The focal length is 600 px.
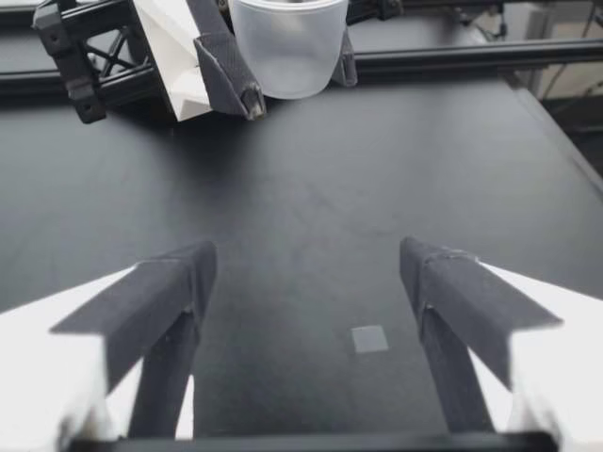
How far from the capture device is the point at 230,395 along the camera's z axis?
32.1 cm

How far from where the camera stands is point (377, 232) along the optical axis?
16.58 inches

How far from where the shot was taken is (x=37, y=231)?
1.376 ft

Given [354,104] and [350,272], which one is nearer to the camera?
[350,272]

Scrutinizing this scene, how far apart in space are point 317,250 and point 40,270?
7.13 inches

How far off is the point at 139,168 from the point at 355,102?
20.6 cm

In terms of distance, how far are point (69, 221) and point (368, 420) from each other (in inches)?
10.09

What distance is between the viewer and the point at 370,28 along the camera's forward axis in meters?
0.682

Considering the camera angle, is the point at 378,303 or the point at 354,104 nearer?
the point at 378,303

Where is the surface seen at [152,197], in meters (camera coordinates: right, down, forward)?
(-0.126, -0.019, 0.450)

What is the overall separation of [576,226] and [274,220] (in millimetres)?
214

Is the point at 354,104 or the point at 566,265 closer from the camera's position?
the point at 566,265

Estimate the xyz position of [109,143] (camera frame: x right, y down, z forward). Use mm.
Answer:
(-177, -67, 505)

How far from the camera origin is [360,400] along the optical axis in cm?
31.9

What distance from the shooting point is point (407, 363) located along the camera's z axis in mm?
337

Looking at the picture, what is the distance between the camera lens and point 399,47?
64.5 centimetres

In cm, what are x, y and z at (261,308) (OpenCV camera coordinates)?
(-3.6, 5.2, 36.7)

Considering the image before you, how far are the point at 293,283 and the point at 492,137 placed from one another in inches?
9.36

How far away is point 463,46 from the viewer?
2.001ft

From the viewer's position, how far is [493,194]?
1.490 ft

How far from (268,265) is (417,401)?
0.438ft
